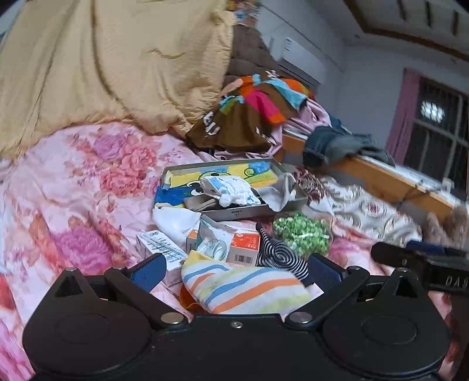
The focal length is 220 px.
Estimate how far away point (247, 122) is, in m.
0.752
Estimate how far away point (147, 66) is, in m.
0.859
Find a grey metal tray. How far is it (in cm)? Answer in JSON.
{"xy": [237, 214], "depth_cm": 49.5}
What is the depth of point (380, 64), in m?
2.108
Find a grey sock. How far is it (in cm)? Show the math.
Location: (278, 195)
Opposite edges: (264, 201), (296, 184)
Apparent size = sqrt((296 - 264)**2 + (201 - 184)**2) = 36 px
Actual size ~ 8.5 cm
Distance = focal length * actual size / apparent size = 220 * 8.5 / 36 = 51.9 cm
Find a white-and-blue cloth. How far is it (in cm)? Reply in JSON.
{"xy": [232, 190], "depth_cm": 48.3}
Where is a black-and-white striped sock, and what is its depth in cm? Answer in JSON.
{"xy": [281, 255], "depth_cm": 38.5}
